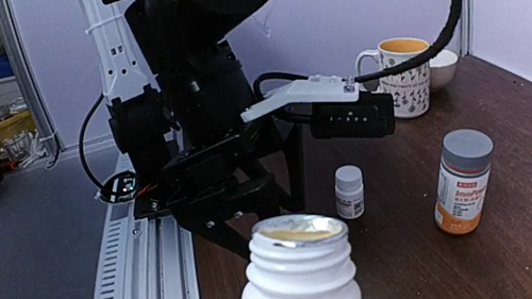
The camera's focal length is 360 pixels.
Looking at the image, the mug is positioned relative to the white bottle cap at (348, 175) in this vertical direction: up.
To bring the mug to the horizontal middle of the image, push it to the left.
